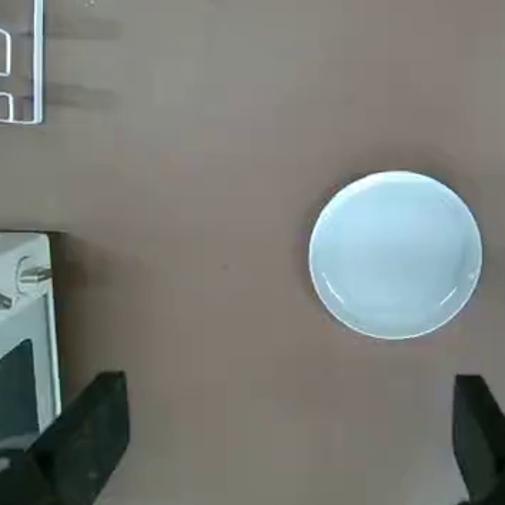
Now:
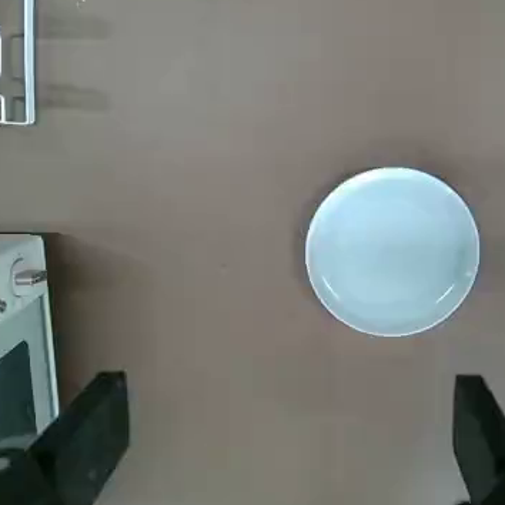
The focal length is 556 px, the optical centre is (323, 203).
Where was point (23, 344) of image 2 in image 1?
[27, 341]
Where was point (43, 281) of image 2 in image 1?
[48, 279]
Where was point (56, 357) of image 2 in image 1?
[58, 355]
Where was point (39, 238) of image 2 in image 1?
[44, 237]
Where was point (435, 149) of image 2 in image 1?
[439, 153]
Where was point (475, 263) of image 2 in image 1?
[478, 267]
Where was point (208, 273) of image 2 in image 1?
[212, 273]
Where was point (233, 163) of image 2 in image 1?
[238, 165]
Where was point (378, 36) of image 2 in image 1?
[384, 41]
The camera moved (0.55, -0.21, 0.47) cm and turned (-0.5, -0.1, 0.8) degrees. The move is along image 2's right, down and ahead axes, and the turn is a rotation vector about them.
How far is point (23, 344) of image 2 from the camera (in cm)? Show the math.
Same point in image 1: (27, 341)
Lens distortion: small
With the camera's turn undone = (27, 341) rotated by (0.5, 0.1, -0.8) degrees = (31, 340)
Disparity in x = 31 - 23 = 8 px, too small to triangulate
Depth by eye ~ 54.3 cm
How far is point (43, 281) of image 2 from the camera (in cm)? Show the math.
Same point in image 1: (48, 279)
Lens distortion: small
With the camera's turn undone = (48, 279) rotated by (0.5, 0.1, -0.8) degrees = (51, 278)
Disparity in x = 51 - 43 = 8 px, too small to triangulate
Depth by eye ~ 57.5 cm
